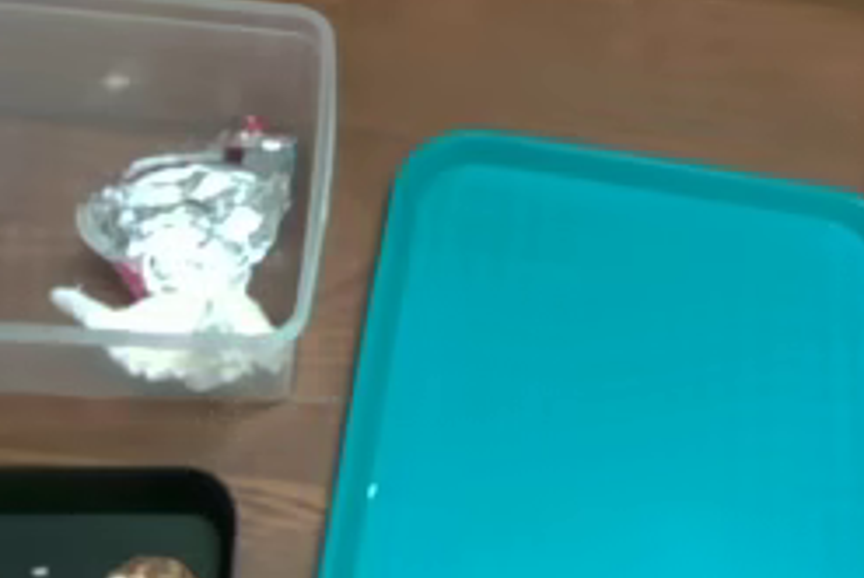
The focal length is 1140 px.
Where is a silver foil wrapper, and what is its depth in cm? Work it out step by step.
Location: (183, 222)
Opposite edges: (104, 257), (290, 187)
Size in the image = √((290 - 104)² + (257 - 187)²) = 199 px
Physical size ≈ 9.3 cm
Depth = focal length × physical size / size in the image = 1140 × 9.3 / 199 = 53.3 cm
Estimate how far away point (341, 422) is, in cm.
56.4
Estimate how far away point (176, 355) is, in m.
0.483
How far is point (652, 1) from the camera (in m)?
0.741
